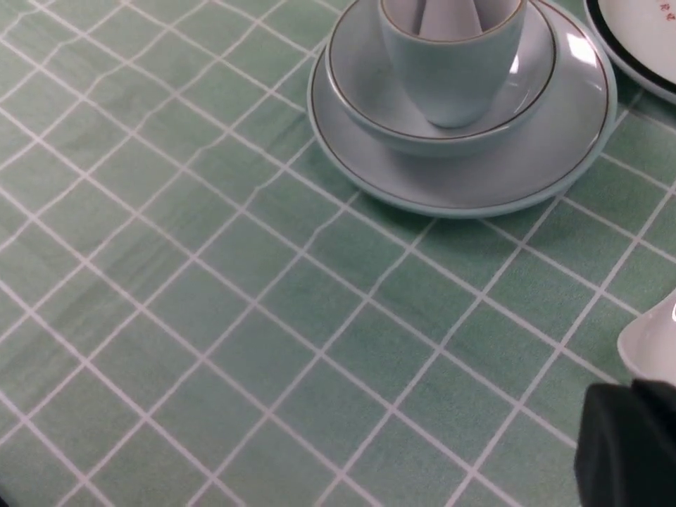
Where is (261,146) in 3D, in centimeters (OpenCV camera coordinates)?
(-4.7, -6.7, 40.5)

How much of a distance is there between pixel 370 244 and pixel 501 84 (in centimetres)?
11.3

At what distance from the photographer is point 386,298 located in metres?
0.344

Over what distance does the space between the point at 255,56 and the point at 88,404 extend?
24.3 centimetres

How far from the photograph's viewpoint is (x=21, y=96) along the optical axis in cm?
44.9

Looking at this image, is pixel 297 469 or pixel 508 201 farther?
pixel 508 201

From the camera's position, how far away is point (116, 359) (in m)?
0.351

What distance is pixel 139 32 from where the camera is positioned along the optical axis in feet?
1.518

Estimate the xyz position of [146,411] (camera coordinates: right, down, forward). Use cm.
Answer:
(-9.7, 8.1, 33.4)

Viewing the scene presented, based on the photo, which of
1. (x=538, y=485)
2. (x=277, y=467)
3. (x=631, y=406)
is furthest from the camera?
(x=277, y=467)

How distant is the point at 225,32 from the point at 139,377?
0.802 ft

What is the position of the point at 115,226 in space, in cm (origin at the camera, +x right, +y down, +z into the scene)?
(-13.0, -1.6, 39.0)

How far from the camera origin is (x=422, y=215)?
1.201 feet

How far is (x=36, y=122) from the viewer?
17.20 inches

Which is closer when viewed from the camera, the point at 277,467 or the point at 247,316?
the point at 277,467

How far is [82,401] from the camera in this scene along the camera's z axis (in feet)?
1.121

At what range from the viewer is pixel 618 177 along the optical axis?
0.361 meters

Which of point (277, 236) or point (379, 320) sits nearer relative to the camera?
point (379, 320)

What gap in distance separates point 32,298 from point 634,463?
0.361 m

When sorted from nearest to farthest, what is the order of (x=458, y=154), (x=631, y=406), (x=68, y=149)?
(x=631, y=406) → (x=458, y=154) → (x=68, y=149)

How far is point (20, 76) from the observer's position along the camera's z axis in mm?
458

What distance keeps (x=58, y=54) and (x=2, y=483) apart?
0.285m

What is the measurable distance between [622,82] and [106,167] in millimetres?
326
